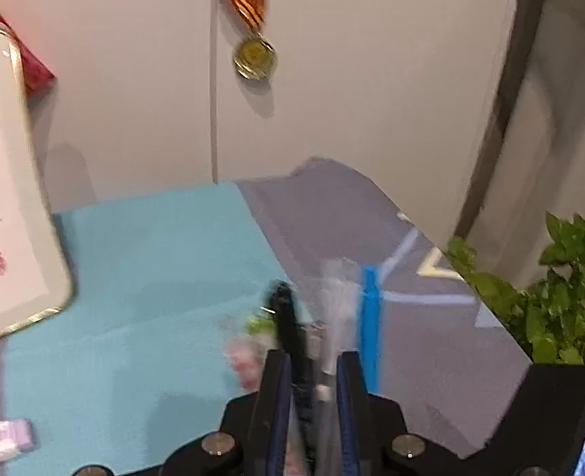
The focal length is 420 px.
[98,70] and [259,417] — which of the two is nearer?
[259,417]

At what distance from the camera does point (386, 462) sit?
0.238ft

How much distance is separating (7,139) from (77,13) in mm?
289

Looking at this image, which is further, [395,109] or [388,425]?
[395,109]

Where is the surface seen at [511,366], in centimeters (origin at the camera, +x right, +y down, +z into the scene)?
(17.3, 10.1, 28.7)

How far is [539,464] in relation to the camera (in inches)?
3.33

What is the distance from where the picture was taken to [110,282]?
0.337 meters

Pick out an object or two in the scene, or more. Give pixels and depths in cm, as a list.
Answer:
- black marker (292, 332): 15.4 cm
- medal (255, 56): 54.7 cm

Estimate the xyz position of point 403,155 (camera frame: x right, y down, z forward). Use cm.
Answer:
(20.6, -15.5, 75.0)

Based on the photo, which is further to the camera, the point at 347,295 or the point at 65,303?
the point at 65,303

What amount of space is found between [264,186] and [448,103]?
0.437 m

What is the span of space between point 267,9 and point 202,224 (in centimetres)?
33.1

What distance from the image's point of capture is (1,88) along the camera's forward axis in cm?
25.2

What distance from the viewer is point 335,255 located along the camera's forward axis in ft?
1.265

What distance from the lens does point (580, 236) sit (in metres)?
0.458

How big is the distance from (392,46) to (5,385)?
66.8 centimetres

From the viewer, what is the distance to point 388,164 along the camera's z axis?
0.752 metres

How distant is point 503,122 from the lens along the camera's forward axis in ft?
2.547
